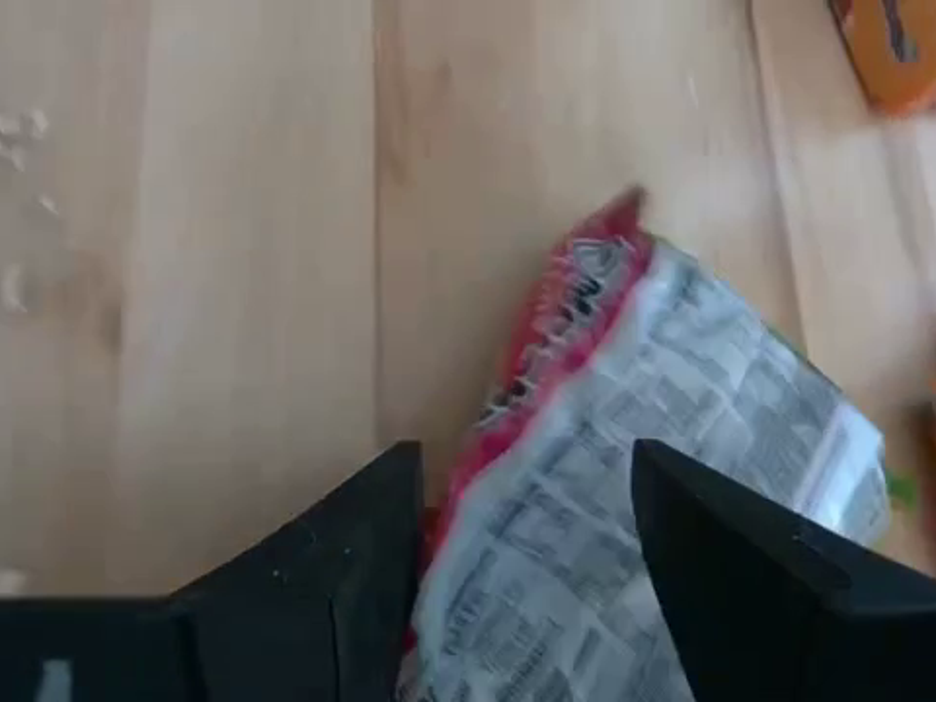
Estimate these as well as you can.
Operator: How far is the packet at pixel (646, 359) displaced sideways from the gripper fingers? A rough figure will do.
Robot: 2cm right
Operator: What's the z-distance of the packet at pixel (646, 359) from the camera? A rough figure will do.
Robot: 12cm
